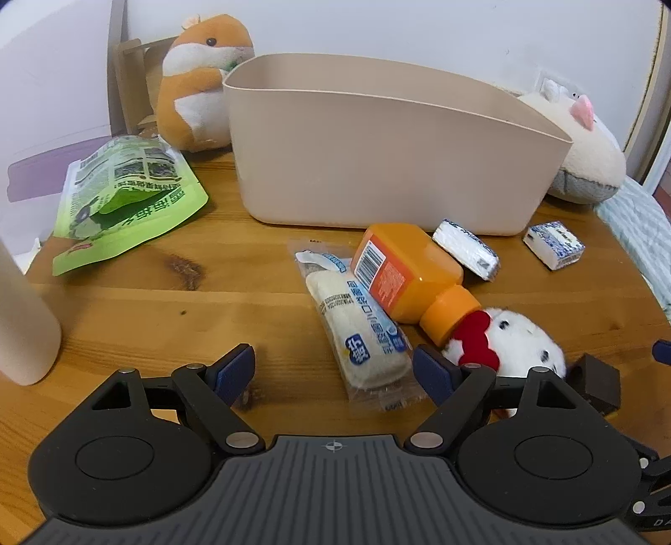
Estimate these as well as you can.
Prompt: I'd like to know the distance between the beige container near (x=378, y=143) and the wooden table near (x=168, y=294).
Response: approximately 0.178 m

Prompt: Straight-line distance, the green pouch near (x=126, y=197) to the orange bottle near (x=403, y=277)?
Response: approximately 0.253 m

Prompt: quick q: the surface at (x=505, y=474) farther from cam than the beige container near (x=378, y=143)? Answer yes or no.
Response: no

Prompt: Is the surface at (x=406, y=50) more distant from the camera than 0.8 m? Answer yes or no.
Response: no

